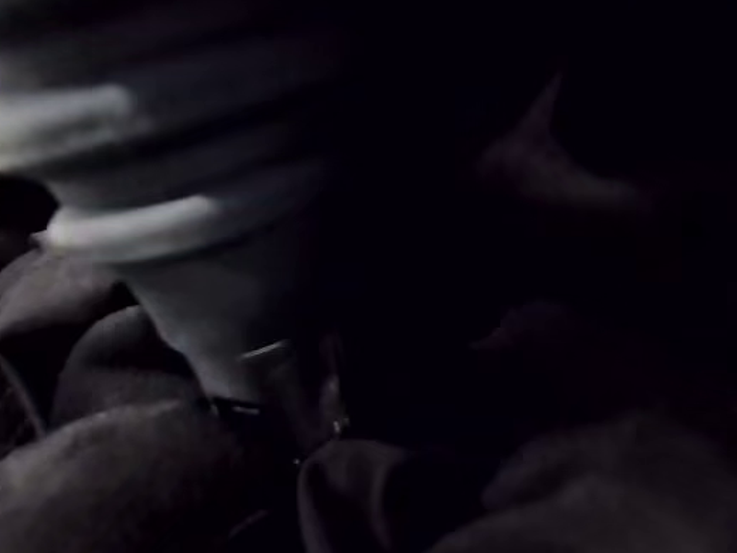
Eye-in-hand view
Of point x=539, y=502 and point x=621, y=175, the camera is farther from point x=621, y=175.
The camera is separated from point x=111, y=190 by 5.4 cm.
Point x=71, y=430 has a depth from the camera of 5.8 cm.
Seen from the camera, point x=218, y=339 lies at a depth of 6.5 cm.
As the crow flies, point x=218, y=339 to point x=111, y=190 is 2.6 cm.
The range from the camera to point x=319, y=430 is 6.8 cm.
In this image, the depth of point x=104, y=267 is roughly 6.0 cm.
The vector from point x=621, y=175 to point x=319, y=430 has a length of 7.5 cm.
